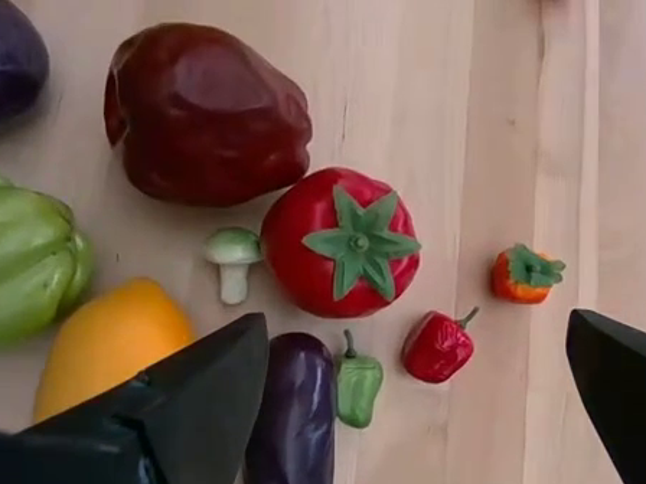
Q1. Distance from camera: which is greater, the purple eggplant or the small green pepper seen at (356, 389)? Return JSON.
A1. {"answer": "small green pepper"}

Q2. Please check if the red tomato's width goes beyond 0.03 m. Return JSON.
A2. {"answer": true}

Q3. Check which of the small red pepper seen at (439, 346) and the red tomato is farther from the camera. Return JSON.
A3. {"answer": "small red pepper"}

